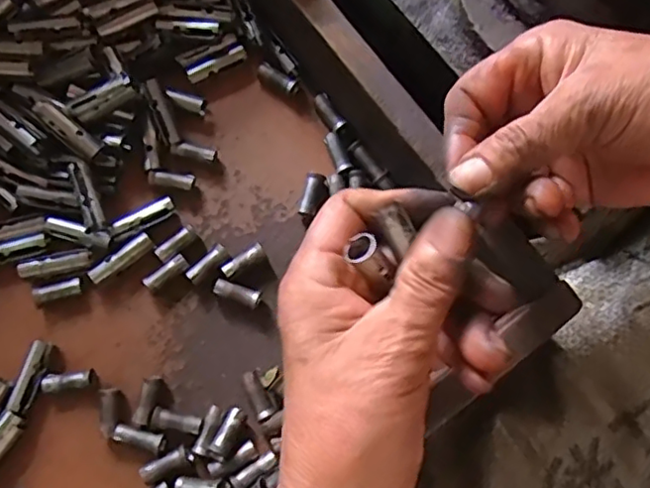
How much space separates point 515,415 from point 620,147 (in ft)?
0.52

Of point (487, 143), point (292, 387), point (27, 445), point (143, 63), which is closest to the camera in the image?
point (292, 387)

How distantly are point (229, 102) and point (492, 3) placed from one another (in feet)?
0.51

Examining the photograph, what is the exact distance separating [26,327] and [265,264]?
0.13 m

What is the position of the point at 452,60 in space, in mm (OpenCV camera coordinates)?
(70, -101, 332)

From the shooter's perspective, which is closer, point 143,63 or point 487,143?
point 487,143

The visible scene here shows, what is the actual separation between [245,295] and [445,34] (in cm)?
18.1

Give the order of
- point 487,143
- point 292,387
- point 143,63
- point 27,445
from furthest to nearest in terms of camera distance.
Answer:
1. point 143,63
2. point 27,445
3. point 487,143
4. point 292,387

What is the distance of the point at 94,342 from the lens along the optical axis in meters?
0.32

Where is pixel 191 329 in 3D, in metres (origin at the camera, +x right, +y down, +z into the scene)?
(-0.072, 0.046, 0.325)

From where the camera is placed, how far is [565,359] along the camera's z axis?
0.32m

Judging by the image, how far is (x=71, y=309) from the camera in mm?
323

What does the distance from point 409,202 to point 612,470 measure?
0.19 metres

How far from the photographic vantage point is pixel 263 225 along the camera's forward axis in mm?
340

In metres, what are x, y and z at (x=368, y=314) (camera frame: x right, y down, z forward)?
(0.015, 0.025, 0.216)

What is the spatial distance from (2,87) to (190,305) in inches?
6.22

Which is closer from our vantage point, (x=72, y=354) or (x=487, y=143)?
(x=487, y=143)

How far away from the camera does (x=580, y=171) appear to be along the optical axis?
0.836ft

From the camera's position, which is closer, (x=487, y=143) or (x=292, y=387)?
(x=292, y=387)

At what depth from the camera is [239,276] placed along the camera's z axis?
0.32 metres

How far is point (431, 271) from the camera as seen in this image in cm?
21.2

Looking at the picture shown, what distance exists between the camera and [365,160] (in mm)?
342

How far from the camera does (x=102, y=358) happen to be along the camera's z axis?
320 millimetres
